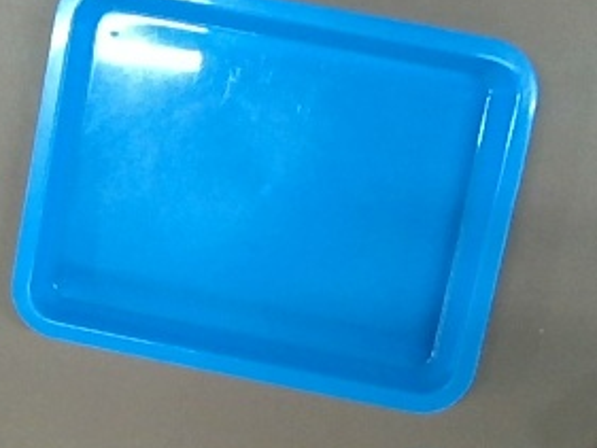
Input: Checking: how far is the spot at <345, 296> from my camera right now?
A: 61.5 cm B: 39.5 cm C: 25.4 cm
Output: A
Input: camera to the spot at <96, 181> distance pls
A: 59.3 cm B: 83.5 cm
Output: A
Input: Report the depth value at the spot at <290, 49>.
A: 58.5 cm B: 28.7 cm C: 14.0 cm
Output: A
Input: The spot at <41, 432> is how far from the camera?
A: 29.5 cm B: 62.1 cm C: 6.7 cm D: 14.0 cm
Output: B
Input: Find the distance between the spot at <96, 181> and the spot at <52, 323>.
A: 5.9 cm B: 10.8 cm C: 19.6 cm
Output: B
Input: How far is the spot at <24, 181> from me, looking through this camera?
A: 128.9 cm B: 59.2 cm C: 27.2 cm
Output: B
